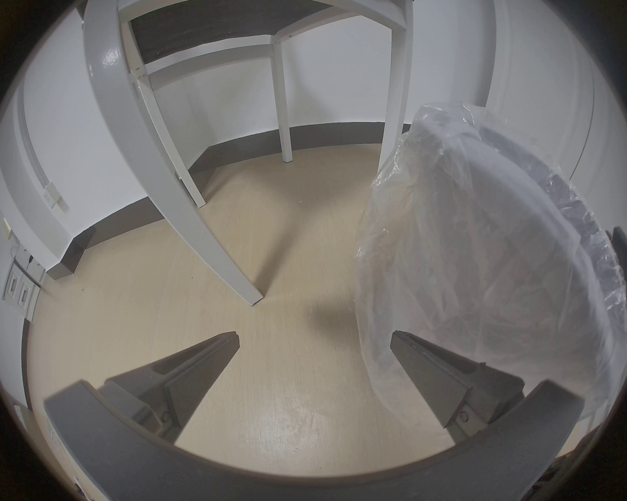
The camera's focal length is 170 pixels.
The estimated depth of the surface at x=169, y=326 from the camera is 23.7 centimetres.
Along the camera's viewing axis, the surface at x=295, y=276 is 28.9 centimetres out.
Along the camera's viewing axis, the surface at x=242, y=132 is 52.6 centimetres out.
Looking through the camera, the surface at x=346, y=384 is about 18.5 centimetres away.
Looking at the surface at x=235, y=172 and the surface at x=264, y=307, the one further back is the surface at x=235, y=172.
